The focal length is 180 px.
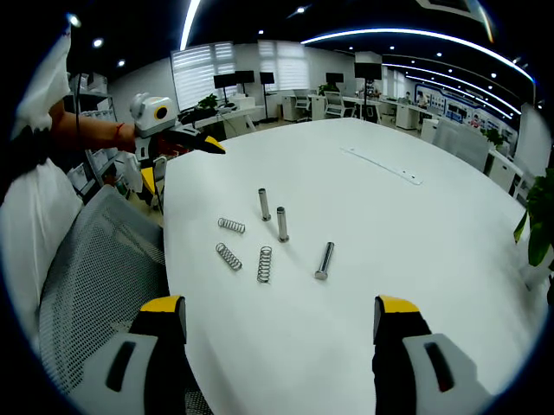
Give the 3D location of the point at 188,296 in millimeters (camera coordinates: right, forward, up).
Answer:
(-127, 209, -113)

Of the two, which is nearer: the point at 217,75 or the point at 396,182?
the point at 396,182

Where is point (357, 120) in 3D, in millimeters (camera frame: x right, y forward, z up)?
(509, 1026, 625)

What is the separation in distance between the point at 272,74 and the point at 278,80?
1.006 feet

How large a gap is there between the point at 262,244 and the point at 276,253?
0.095ft

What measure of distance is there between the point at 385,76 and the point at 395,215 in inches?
286.87

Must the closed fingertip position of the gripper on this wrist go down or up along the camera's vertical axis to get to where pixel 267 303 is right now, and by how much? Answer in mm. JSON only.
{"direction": "down", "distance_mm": 46}

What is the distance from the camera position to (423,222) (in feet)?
0.895

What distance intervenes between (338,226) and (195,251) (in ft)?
0.792

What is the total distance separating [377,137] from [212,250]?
2.639 ft

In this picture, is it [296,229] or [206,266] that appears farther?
[296,229]

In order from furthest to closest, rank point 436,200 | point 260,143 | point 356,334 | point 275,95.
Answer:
point 275,95, point 260,143, point 436,200, point 356,334

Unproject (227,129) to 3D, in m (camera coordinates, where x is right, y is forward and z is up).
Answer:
(-0.867, 2.640, 1.378)

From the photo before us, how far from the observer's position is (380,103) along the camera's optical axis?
10.048 feet

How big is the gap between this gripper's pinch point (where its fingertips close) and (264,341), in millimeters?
88

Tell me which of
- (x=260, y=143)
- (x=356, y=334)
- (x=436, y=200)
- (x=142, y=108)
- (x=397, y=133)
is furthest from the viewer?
(x=397, y=133)

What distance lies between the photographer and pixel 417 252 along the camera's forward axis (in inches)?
8.94

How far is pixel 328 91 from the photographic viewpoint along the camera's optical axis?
10.841 feet

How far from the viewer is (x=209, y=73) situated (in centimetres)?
324.6

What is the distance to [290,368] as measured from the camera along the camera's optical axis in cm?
13.6

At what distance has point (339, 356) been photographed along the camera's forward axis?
140mm

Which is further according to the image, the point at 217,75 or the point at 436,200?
the point at 217,75

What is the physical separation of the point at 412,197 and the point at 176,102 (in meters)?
4.874

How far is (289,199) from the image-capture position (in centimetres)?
36.5

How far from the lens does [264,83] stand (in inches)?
152.16

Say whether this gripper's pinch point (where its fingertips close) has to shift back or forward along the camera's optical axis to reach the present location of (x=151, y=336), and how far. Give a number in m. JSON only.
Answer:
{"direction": "back", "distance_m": 0.070}

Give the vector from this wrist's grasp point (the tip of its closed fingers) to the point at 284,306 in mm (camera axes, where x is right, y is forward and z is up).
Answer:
(0, 71, -48)
